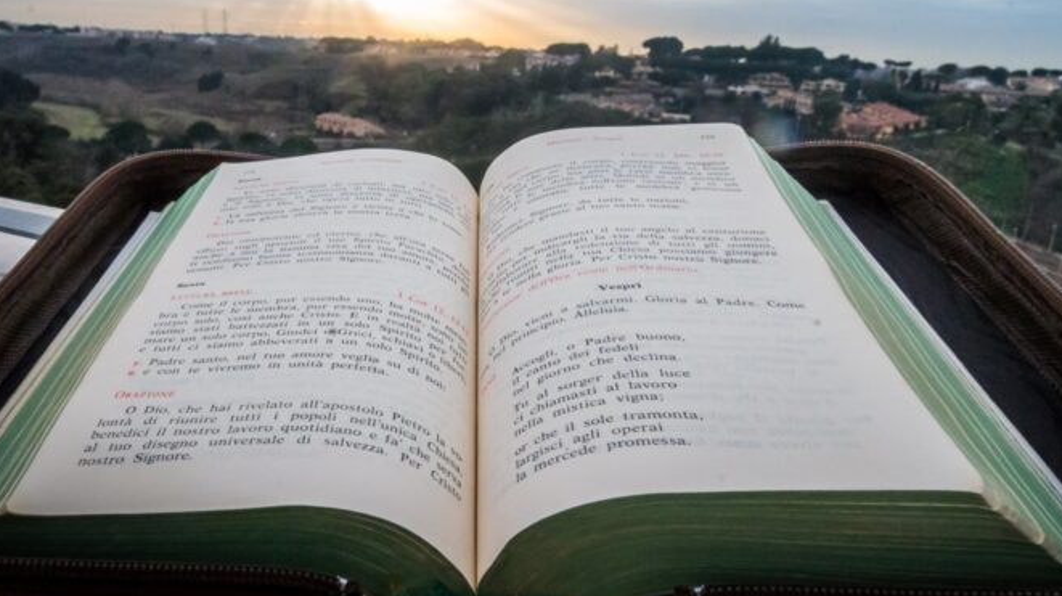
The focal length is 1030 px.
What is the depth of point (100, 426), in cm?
21.9
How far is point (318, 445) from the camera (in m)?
0.21
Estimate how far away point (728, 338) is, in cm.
23.6
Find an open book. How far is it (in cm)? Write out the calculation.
Position in the image: (514, 395)
Opposite edges: (32, 376), (1035, 453)
Size in pixels = √((1035 - 32)² + (453 - 376)²) = 1006 px
Real size ≈ 22.0 cm
Depth = focal length · real size / size in pixels = 1030 · 22.0 / 1006 = 22.5 cm
